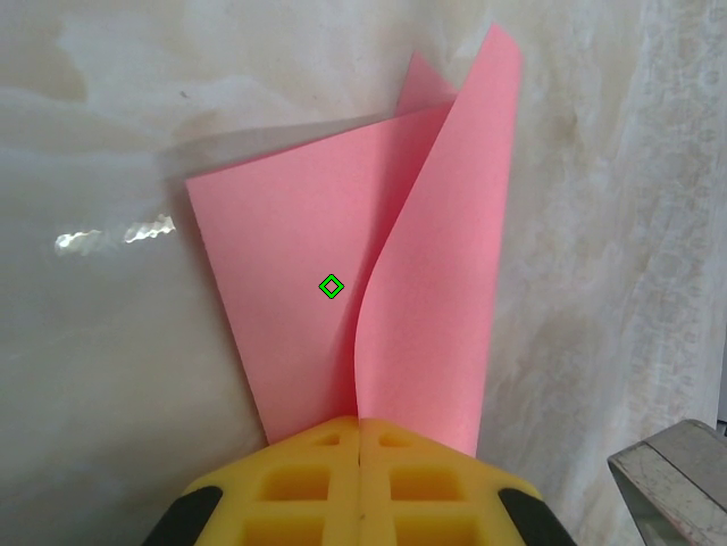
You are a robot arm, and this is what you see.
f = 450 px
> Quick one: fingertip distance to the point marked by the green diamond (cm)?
3.5 centimetres
